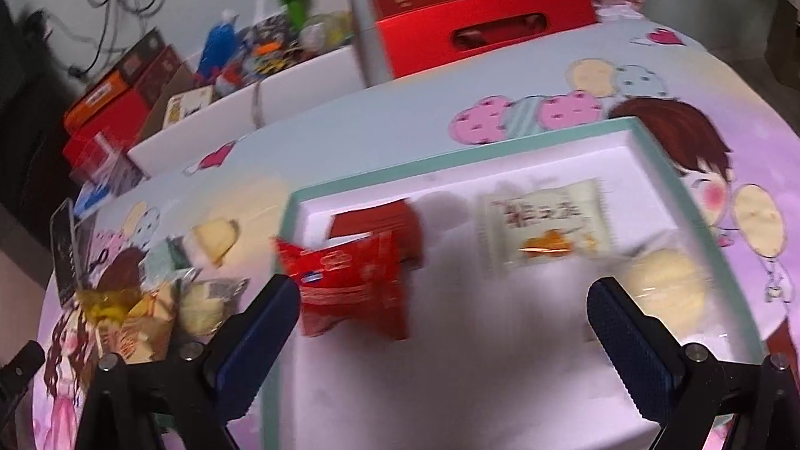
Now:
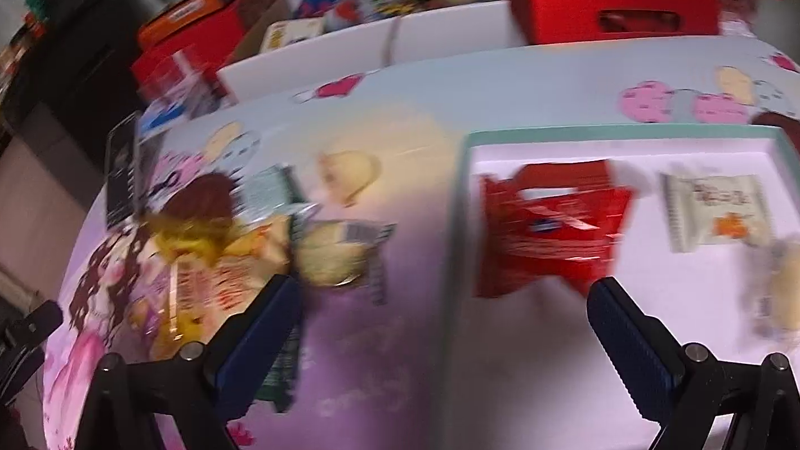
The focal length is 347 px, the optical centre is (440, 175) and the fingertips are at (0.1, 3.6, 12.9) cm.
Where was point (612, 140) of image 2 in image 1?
[426, 174]
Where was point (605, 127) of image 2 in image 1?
[422, 161]
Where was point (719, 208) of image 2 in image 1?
[536, 227]
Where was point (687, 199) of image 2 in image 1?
[497, 223]
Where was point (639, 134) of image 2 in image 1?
[458, 161]
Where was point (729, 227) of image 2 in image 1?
[550, 245]
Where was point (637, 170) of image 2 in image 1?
[454, 198]
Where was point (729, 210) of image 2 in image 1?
[549, 227]
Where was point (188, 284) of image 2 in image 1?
[108, 342]
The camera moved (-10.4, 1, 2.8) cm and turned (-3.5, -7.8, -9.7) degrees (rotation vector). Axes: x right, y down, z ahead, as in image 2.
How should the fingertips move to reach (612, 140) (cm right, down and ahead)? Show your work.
In image 1: (426, 174)
Lens distortion: too large to triangulate
Depth by eye ≈ 23.9 cm
Right of the camera ≈ 13.0 cm
Down from the camera ≈ -2.7 cm
From the fingertips = (right, down, depth) − fingertips = (13.0, -2.7, 23.9) − (0.1, 3.6, 12.9) = (12.9, -6.3, 11.0) cm
Would closing now pinch that exact spot? no
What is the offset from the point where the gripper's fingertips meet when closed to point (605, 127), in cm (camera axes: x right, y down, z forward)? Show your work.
In image 1: (422, 161)
Lens distortion: too large to triangulate
Depth by eye ≈ 23.5 cm
Right of the camera ≈ 12.2 cm
Down from the camera ≈ -3.6 cm
From the fingertips = (right, down, depth) − fingertips = (12.2, -3.6, 23.5) − (0.1, 3.6, 12.9) = (12.1, -7.2, 10.6) cm
Would closing now pinch that exact spot? no
